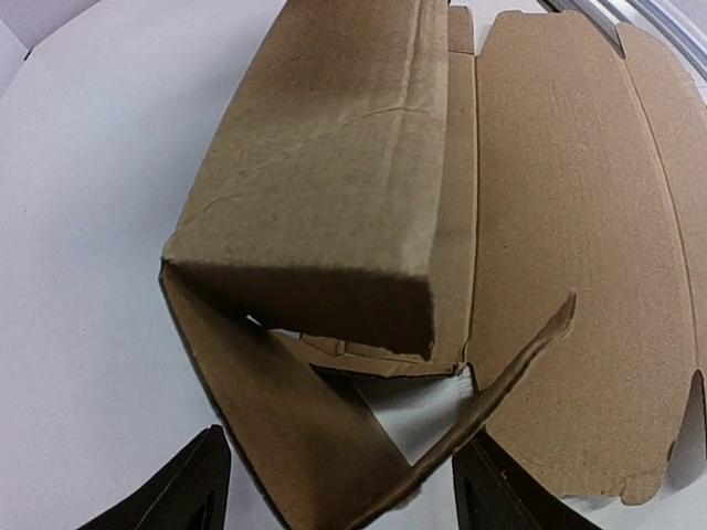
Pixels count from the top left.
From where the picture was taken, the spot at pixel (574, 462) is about 9.9 cm away.
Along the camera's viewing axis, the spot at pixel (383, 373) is 13.2 cm out.
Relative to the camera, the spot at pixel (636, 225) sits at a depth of 13.0 cm.
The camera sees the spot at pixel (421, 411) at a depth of 12.7 cm.
